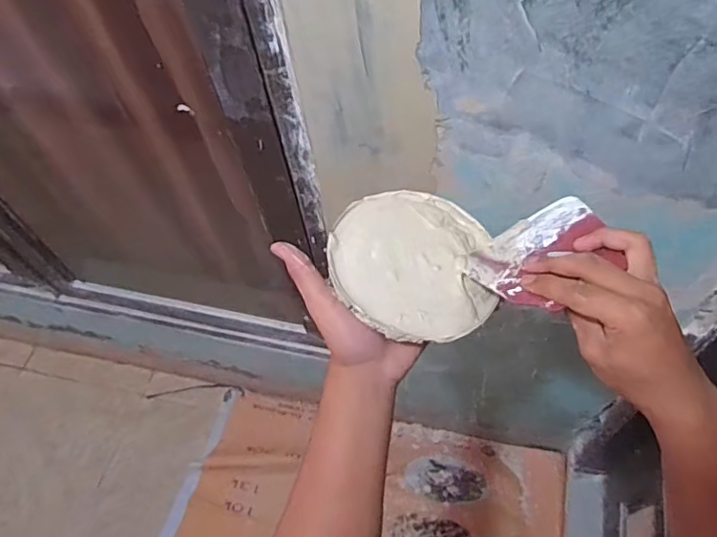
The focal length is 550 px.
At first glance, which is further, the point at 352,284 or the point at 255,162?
the point at 255,162

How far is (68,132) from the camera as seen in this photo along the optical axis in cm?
126.3

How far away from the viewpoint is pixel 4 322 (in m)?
1.697

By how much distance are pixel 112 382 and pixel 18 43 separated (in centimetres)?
97.8

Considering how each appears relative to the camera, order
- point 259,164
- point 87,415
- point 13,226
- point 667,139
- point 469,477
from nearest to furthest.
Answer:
point 667,139, point 259,164, point 13,226, point 469,477, point 87,415

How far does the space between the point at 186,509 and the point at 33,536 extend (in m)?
0.368

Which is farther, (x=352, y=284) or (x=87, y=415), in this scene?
(x=87, y=415)

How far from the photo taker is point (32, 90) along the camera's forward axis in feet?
3.802

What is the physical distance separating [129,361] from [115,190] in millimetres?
565

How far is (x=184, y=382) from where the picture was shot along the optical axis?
1661mm

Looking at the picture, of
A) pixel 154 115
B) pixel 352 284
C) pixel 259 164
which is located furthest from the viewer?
pixel 154 115

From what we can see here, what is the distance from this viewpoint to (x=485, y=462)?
145.1cm

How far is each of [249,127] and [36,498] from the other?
126.4cm

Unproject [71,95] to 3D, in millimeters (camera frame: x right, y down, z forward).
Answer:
(-582, -353, 1193)

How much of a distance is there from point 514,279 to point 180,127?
36.39 inches

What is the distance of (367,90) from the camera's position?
0.612 meters

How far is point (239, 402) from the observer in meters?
1.590

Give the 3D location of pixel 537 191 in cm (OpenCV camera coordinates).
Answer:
(22.4, -9.7, 66.7)

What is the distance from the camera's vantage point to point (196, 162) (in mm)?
1236

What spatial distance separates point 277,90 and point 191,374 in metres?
1.192

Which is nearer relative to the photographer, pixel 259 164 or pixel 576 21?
pixel 576 21

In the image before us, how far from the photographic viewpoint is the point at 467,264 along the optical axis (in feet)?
1.510

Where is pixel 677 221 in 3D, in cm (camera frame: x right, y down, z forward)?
(39.3, -5.8, 64.1)
